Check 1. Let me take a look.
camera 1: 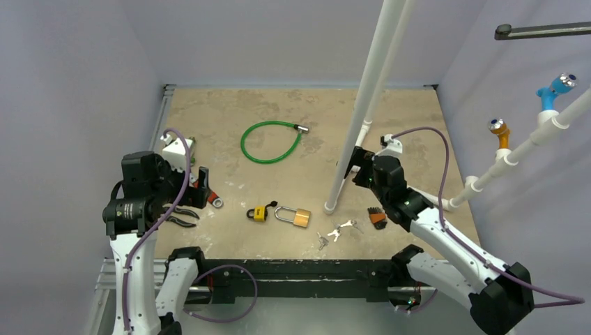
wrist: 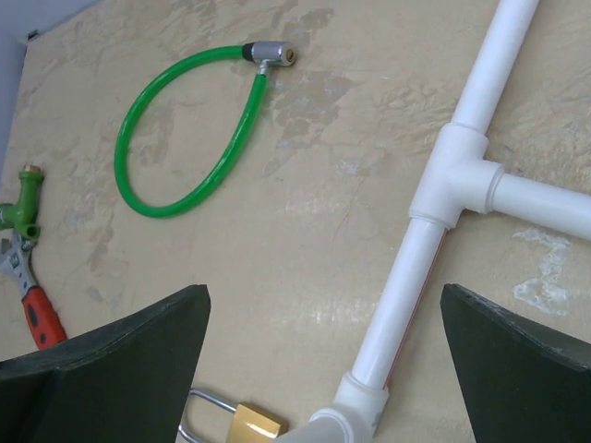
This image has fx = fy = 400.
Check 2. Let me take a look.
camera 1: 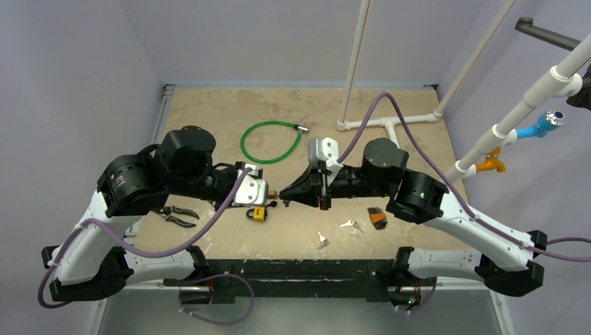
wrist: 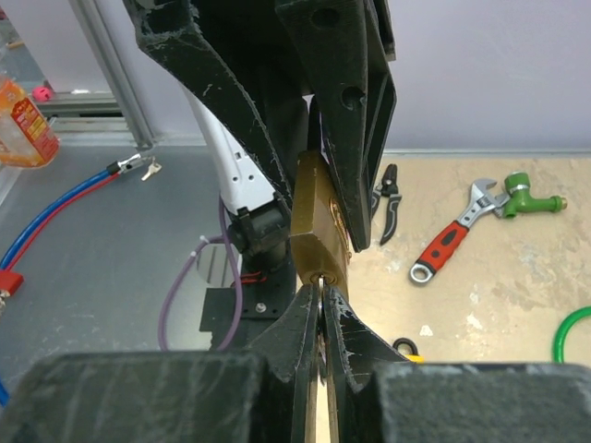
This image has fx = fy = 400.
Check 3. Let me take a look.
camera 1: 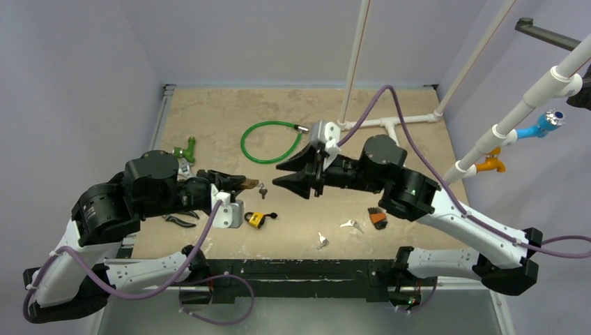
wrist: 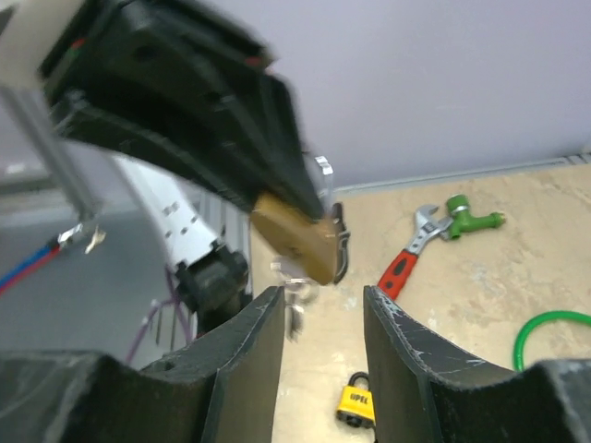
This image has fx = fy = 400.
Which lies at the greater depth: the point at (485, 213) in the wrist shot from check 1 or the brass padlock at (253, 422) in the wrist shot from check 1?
brass padlock at (253, 422) in the wrist shot from check 1
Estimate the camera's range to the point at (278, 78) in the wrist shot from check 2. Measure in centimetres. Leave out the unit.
16.0
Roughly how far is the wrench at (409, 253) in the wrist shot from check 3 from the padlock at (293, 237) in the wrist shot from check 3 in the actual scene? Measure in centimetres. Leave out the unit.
48.7
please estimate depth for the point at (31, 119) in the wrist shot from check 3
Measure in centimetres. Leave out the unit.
63.3
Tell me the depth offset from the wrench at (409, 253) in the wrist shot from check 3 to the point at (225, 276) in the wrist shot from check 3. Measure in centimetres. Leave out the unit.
-14.2
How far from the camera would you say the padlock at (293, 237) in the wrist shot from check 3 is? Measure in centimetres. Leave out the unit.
19.4
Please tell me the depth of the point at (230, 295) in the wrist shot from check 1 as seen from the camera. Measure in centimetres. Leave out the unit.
37.5
